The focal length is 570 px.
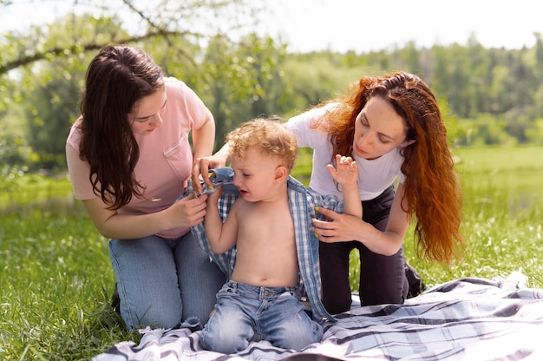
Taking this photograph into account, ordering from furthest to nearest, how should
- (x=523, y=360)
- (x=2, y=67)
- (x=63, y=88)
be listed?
(x=63, y=88) > (x=2, y=67) > (x=523, y=360)

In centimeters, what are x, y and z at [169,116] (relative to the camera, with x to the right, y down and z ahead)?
(-47, -30, 265)

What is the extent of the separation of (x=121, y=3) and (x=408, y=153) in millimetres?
4273

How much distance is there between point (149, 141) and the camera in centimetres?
261

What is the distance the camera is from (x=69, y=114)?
9.30 meters

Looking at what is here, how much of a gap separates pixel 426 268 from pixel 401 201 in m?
1.12

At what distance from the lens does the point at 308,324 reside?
7.63 feet

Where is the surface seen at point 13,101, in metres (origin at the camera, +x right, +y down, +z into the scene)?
(-3.15, -0.97, 6.98)

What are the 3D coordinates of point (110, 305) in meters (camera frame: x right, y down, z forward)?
(-0.74, 0.58, 2.63)

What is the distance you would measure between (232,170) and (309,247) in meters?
0.46

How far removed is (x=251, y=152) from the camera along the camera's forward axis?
226 centimetres

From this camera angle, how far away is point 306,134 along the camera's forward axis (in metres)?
2.67

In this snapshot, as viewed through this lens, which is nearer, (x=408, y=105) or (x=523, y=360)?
(x=523, y=360)

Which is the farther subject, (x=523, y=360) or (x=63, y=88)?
(x=63, y=88)

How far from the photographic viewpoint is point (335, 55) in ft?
40.7

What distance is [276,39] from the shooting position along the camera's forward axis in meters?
6.32

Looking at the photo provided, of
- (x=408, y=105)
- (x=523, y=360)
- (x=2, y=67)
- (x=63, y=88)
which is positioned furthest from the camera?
(x=63, y=88)

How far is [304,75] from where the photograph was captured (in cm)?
1157

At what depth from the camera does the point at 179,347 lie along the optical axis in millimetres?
2145

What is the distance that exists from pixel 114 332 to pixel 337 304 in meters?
1.03

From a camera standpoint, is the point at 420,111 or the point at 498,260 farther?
the point at 498,260

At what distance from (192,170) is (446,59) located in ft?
32.5

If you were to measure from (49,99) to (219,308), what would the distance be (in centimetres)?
944
